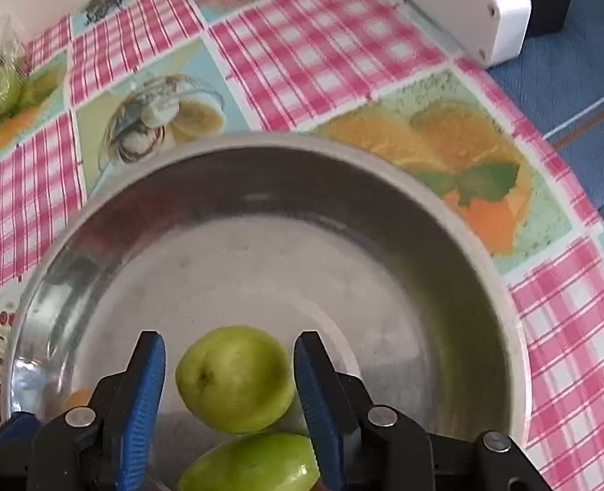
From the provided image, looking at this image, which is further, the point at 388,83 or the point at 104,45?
the point at 104,45

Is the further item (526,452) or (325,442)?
(526,452)

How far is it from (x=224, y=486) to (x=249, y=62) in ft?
0.78

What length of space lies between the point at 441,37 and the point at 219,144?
16.1 centimetres

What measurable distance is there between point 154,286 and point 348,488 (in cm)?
15.5

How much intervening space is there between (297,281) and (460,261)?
0.244 feet

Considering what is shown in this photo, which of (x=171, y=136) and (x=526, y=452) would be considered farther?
(x=171, y=136)

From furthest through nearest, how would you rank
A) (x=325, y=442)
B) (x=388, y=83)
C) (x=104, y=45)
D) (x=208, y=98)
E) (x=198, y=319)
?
1. (x=104, y=45)
2. (x=208, y=98)
3. (x=388, y=83)
4. (x=198, y=319)
5. (x=325, y=442)

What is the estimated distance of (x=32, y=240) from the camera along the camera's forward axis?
224mm

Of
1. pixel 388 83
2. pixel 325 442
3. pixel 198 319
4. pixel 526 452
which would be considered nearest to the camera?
pixel 325 442

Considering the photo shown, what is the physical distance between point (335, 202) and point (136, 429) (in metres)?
0.13

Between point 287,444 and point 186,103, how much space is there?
0.21 m

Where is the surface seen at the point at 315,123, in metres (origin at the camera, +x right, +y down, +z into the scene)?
(0.009, -0.067, 0.211)

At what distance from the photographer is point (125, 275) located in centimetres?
19.4

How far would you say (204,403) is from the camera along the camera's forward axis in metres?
0.12

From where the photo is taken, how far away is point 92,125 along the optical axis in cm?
24.9

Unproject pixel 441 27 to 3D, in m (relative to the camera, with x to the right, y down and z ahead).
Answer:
(0.097, -0.139, 0.221)

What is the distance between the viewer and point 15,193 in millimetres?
244

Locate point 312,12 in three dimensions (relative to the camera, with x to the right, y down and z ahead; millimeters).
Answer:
(14, -163, 247)

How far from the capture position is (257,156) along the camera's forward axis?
6.92 inches

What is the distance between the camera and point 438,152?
19.0 cm

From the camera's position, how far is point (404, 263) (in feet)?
0.54

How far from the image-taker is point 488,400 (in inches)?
4.97
